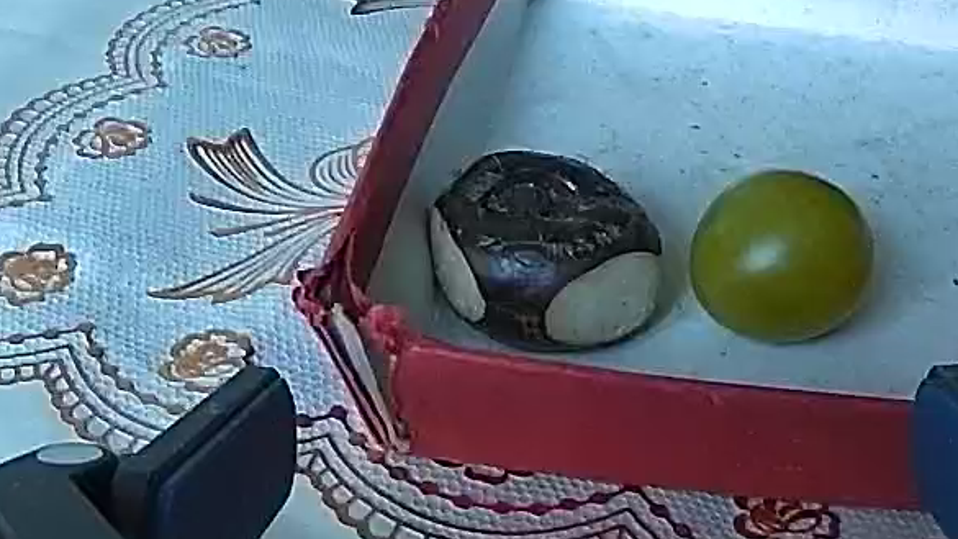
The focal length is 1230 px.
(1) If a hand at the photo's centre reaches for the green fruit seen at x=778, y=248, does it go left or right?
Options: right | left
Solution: right
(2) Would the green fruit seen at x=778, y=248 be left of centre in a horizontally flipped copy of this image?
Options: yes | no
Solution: yes
